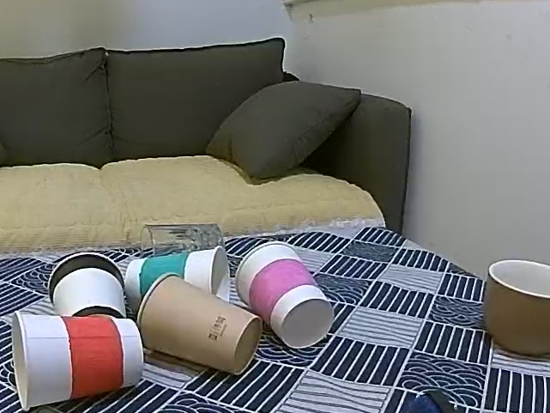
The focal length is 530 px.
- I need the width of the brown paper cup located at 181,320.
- About 0.057 meters.
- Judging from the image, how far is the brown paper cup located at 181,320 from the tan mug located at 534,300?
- About 0.311 meters.
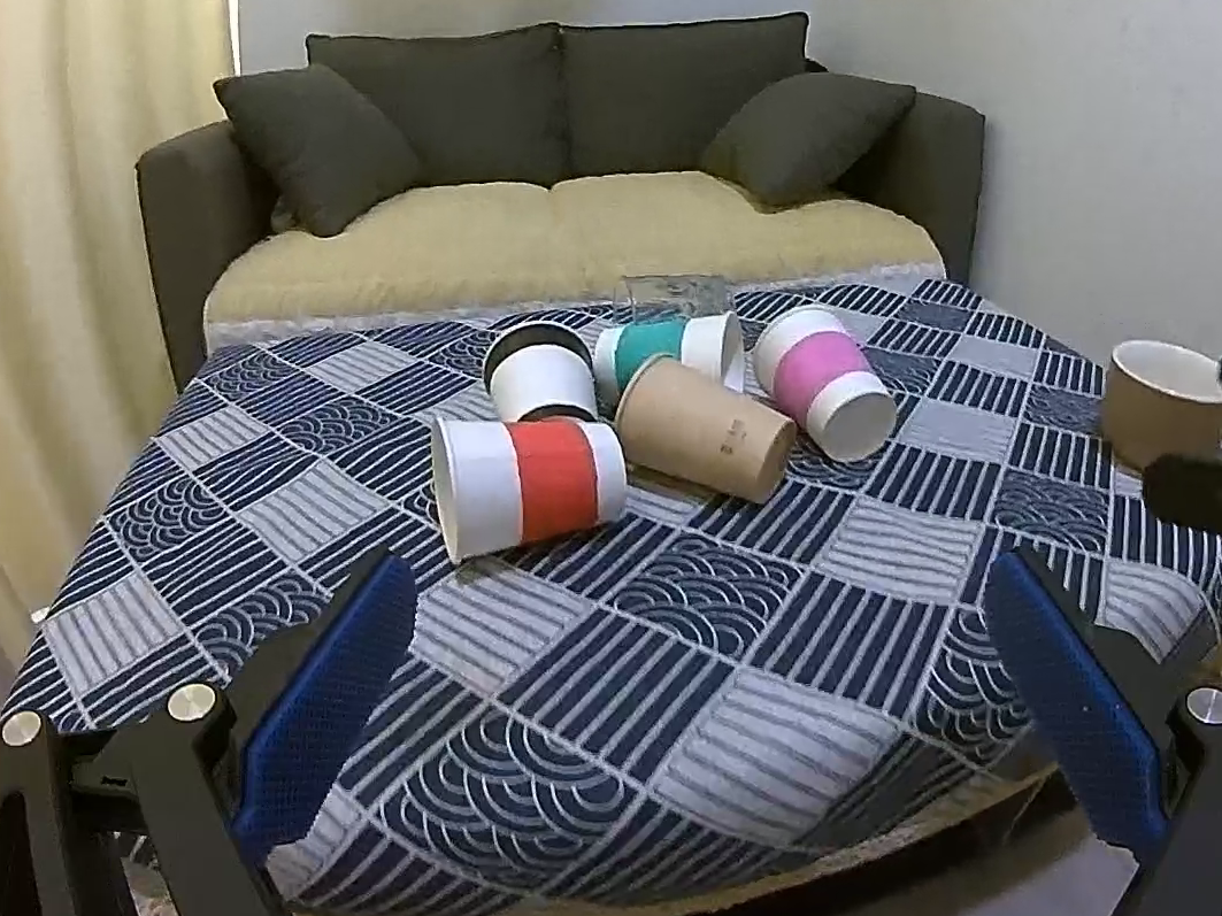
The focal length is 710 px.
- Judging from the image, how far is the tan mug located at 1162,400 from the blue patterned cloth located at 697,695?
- About 0.333 meters.
